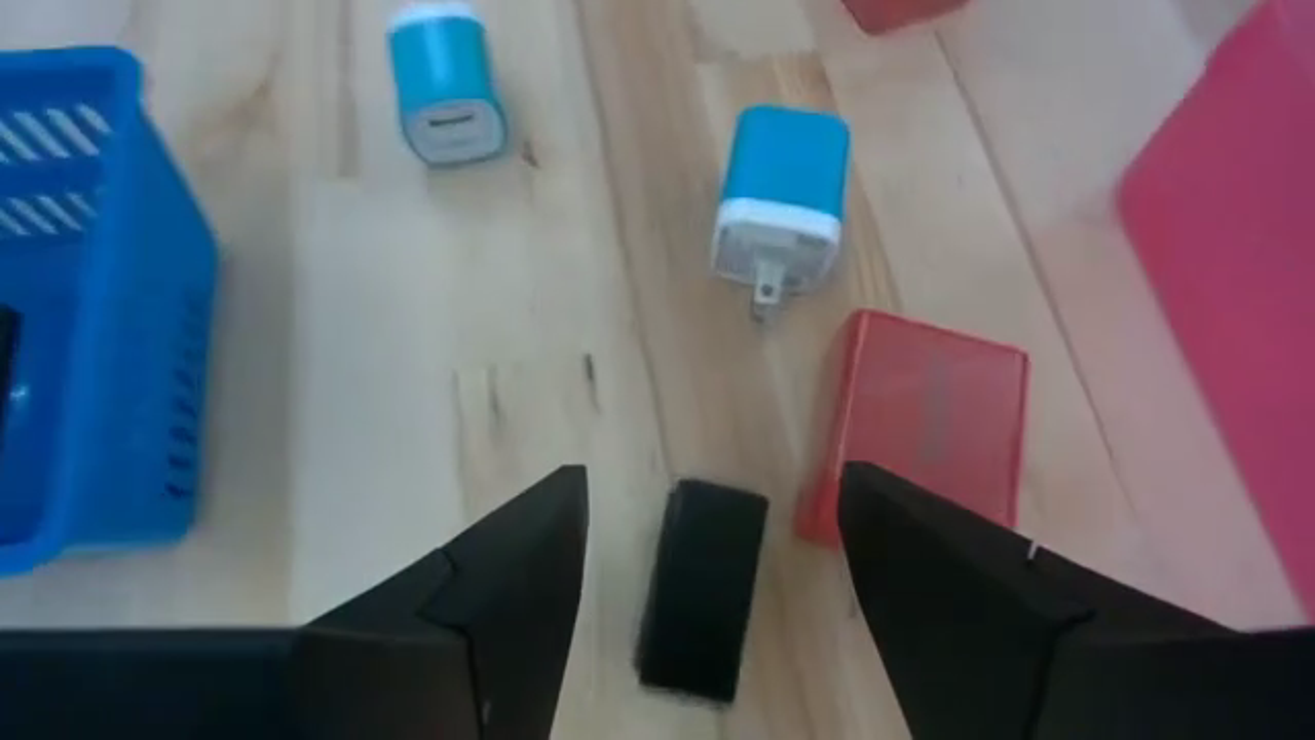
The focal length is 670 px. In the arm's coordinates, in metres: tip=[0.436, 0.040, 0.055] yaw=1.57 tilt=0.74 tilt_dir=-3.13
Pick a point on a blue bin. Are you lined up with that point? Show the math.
Blue bin: pixel (107, 239)
Going straight down, the gripper lands at: (709, 542)
Offset right in the picture ≈ -0.124 m
Offset up in the picture ≈ 0.053 m
Picture right, in the arm's axes = (cos(yaw), sin(yaw)) = (cos(1.57), sin(1.57)) = (0.001, 1.000)
Picture up, in the arm's axes = (-sin(yaw), cos(yaw)) = (-1.000, 0.001)
Move = offset right × picture right + offset up × picture up = -0.124 × (0.001, 1.000) + 0.053 × (-1.000, 0.001) = (-0.053, -0.124) m
Target = tip + move = (0.436, 0.040) + (-0.053, -0.124) = (0.383, -0.084) m
Distance to move = √((-0.053)² + (-0.124)²) = 0.135 m
Lined up (within 0.02 m)? 0.135 ≥ 0.02, so no
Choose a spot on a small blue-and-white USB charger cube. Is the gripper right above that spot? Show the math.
Small blue-and-white USB charger cube: pixel (455, 116)
Going straight down, the gripper lands at: (709, 542)
Offset right in the picture ≈ -0.070 m
Offset up in the picture ≈ 0.115 m
Picture right, in the arm's axes = (cos(yaw), sin(yaw)) = (cos(1.57), sin(1.57)) = (0.001, 1.000)
Picture up, in the arm's axes = (-sin(yaw), cos(yaw)) = (-1.000, 0.001)
Move = offset right × picture right + offset up × picture up = -0.070 × (0.001, 1.000) + 0.115 × (-1.000, 0.001) = (-0.115, -0.070) m
Target = tip + move = (0.436, 0.040) + (-0.115, -0.070) = (0.321, -0.030) m
Distance to move = √((-0.115)² + (-0.070)²) = 0.135 m
Lined up (within 0.02 m)? 0.135 ≥ 0.02, so no
